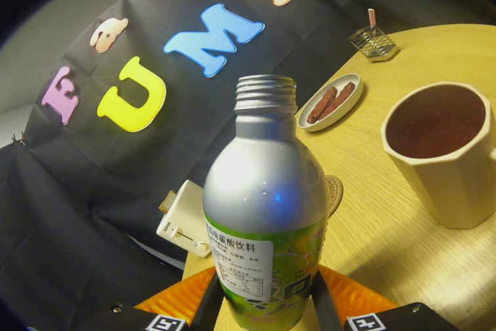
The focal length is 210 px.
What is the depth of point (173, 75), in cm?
62.1
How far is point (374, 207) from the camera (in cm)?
25.6
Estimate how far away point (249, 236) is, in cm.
8.5
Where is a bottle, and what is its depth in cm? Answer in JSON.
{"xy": [266, 214], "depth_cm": 8.2}
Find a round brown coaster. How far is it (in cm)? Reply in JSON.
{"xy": [336, 187], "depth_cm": 33.3}
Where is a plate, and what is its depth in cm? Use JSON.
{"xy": [350, 77], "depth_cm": 47.6}
